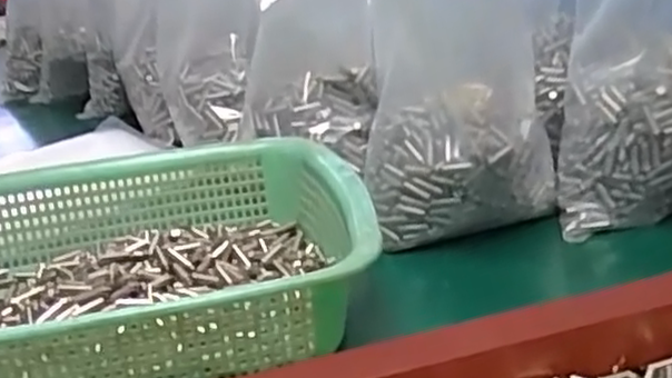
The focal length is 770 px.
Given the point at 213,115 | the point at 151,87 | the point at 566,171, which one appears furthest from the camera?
the point at 151,87

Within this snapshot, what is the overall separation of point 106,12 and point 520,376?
639mm

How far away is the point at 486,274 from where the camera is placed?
0.513 m

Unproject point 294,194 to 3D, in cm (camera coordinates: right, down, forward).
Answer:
(-3.0, 0.4, 55.4)

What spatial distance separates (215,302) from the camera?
36.1 cm

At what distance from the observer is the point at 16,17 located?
3.239 ft

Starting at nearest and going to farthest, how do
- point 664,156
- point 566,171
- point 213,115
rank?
1. point 664,156
2. point 566,171
3. point 213,115

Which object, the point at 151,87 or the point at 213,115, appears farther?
the point at 151,87

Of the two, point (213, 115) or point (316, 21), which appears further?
point (213, 115)

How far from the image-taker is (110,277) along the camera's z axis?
1.431 ft

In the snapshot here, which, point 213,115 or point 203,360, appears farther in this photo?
point 213,115

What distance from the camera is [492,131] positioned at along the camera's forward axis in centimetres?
51.3

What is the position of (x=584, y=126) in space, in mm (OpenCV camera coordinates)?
(169, -43, 521)

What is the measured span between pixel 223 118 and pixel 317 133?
0.143 meters

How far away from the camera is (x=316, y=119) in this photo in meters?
0.573

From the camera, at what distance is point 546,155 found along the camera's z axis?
537 mm

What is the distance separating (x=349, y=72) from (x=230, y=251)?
0.591ft

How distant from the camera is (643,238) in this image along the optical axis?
52.0 centimetres

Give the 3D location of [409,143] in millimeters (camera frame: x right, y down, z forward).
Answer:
(49, -30, 511)

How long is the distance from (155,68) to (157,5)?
64 millimetres

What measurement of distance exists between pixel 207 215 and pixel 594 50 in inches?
11.60

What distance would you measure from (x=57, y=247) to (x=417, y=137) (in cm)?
26.6

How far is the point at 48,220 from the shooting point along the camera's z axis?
540 mm
